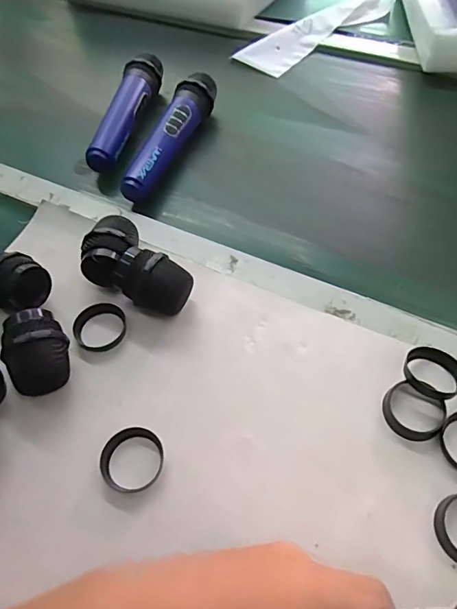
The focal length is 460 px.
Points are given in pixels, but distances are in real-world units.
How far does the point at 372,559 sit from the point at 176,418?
0.161 metres

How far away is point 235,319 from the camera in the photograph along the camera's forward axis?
0.396m

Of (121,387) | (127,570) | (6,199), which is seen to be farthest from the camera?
(6,199)

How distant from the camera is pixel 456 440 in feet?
1.067

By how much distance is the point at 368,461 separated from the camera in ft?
1.054

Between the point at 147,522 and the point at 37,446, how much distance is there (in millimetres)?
105

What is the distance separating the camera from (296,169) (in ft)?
1.913

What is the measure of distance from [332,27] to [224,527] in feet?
2.303

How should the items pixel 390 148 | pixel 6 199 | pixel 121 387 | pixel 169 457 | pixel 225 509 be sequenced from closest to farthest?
pixel 225 509
pixel 169 457
pixel 121 387
pixel 6 199
pixel 390 148

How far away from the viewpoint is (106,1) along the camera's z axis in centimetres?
84.3

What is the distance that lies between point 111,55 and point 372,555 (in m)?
0.966

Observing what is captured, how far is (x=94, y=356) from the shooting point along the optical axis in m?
0.381

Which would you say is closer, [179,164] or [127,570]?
[127,570]

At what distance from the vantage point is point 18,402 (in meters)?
0.367

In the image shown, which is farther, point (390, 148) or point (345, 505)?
point (390, 148)

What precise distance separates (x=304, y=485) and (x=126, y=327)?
0.621ft

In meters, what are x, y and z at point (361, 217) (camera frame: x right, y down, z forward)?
(0.176, -0.114, 0.609)

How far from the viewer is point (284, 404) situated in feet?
1.127

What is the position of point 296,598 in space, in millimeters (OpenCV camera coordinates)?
(28, 122, 192)

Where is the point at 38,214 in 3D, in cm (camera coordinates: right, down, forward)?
(-19.4, -9.2, 47.3)

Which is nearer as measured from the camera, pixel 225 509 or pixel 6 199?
pixel 225 509

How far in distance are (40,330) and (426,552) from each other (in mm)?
303

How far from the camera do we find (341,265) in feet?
2.025
